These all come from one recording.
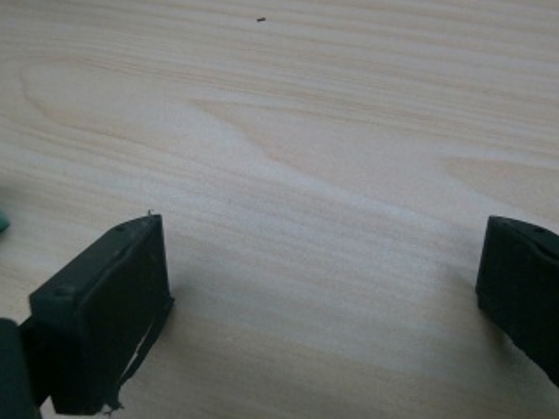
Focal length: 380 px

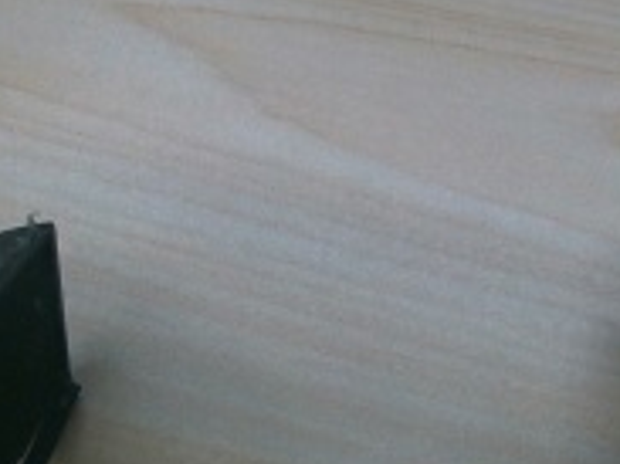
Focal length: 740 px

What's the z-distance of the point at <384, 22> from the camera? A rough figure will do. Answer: approx. 131 millimeters
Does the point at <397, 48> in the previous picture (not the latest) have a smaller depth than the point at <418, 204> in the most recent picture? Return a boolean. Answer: false
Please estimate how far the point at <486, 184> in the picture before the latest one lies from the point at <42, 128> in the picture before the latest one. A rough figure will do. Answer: approx. 148 millimeters
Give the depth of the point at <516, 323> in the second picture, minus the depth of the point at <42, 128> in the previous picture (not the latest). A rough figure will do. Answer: -26 millimeters
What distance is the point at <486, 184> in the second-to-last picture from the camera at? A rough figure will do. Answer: approx. 115 millimeters
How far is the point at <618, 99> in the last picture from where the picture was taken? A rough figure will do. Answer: approx. 123 millimeters
